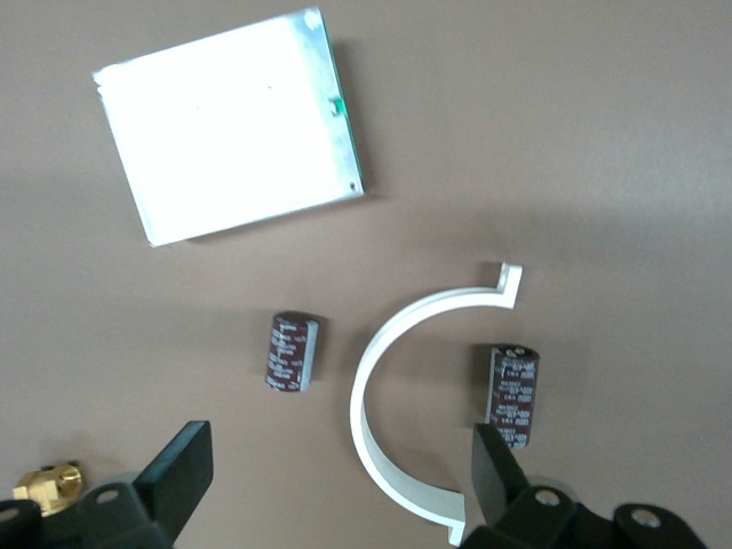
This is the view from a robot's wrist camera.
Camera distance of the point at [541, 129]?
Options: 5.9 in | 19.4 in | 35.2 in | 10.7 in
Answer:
10.7 in
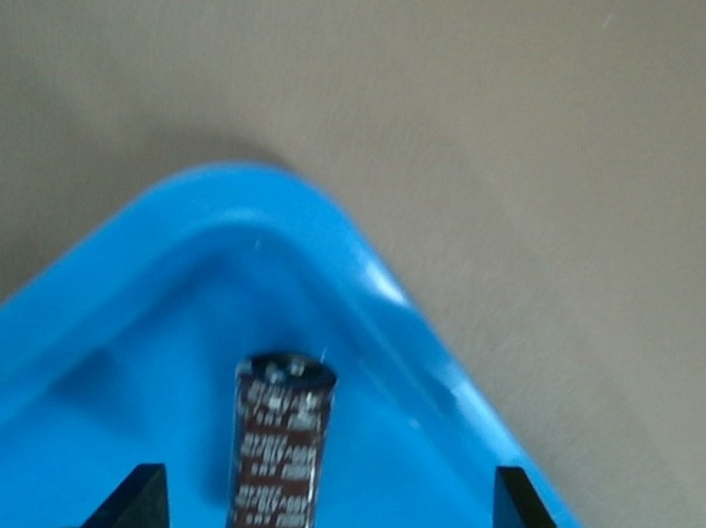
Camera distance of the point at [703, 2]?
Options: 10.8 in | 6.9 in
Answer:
6.9 in
